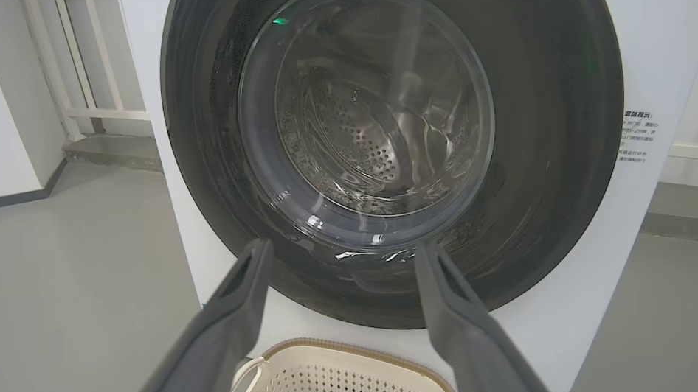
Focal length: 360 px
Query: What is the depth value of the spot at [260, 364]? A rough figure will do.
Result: ~499 millimeters
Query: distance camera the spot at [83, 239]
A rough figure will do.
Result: ~1037 millimeters
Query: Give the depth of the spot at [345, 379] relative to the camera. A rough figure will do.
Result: ~542 millimeters
